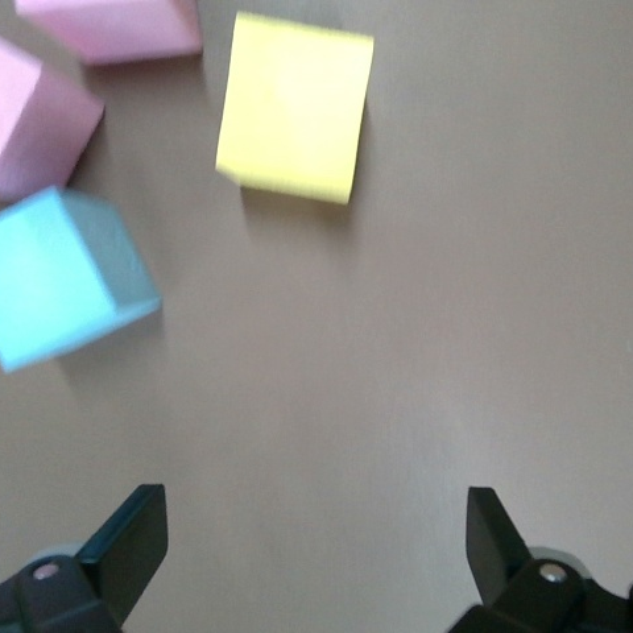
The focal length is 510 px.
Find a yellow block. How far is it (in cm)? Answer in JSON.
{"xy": [296, 106], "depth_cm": 21.9}
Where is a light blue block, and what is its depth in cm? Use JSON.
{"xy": [48, 274], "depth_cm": 22.6}
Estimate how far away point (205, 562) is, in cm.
30.8
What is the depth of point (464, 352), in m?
0.295
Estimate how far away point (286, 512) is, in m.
0.305
